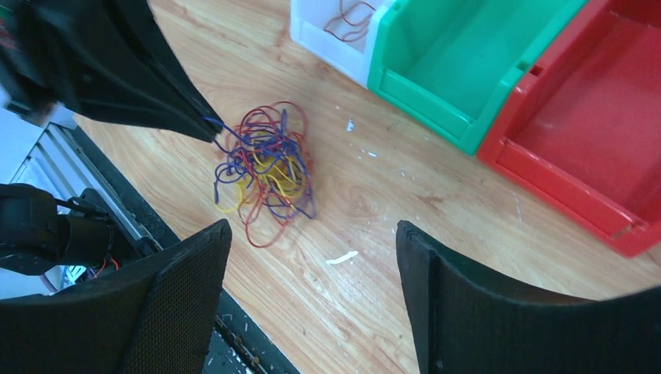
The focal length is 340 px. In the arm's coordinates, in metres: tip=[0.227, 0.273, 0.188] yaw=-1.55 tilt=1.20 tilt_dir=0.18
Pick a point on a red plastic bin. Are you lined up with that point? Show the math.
Red plastic bin: at (572, 140)
Going straight down, the gripper lands at: (396, 259)
Error right in the image: about 0.150 m
Error up in the image: about 0.089 m
Image right, in the arm's axes = (cos(yaw), sin(yaw)) = (cos(-1.55), sin(-1.55)) = (0.021, -1.000)
Image up, in the arm's axes = (-sin(yaw), cos(yaw)) = (1.000, 0.021)
Move = error right * image right + error up * image up = 0.150 * (0.021, -1.000) + 0.089 * (1.000, 0.021) = (0.092, -0.148) m
New position = tip + move = (0.227, 0.273) + (0.092, -0.148) = (0.319, 0.125) m
Length of the move = sqrt(0.092^2 + (-0.148)^2) = 0.174 m
Lined up (within 0.02 m)? 0.174 >= 0.02, so no
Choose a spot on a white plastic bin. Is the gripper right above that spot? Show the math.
White plastic bin: at (345, 54)
Going straight down, the gripper lands at: (396, 259)
Error right in the image: about -0.028 m
Error up in the image: about 0.195 m
Image right, in the arm's axes = (cos(yaw), sin(yaw)) = (cos(-1.55), sin(-1.55)) = (0.021, -1.000)
Image up, in the arm's axes = (-sin(yaw), cos(yaw)) = (1.000, 0.021)
Move = error right * image right + error up * image up = -0.028 * (0.021, -1.000) + 0.195 * (1.000, 0.021) = (0.194, 0.032) m
New position = tip + move = (0.227, 0.273) + (0.194, 0.032) = (0.421, 0.305) m
Length of the move = sqrt(0.194^2 + 0.032^2) = 0.197 m
Lined up (within 0.02 m)? 0.197 >= 0.02, so no
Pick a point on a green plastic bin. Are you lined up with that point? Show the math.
Green plastic bin: at (457, 47)
Going straight down, the gripper lands at: (396, 259)
Error right in the image: about 0.075 m
Error up in the image: about 0.200 m
Image right, in the arm's axes = (cos(yaw), sin(yaw)) = (cos(-1.55), sin(-1.55)) = (0.021, -1.000)
Image up, in the arm's axes = (-sin(yaw), cos(yaw)) = (1.000, 0.021)
Move = error right * image right + error up * image up = 0.075 * (0.021, -1.000) + 0.200 * (1.000, 0.021) = (0.202, -0.071) m
New position = tip + move = (0.227, 0.273) + (0.202, -0.071) = (0.429, 0.202) m
Length of the move = sqrt(0.202^2 + (-0.071)^2) = 0.214 m
Lined up (within 0.02 m)? 0.214 >= 0.02, so no
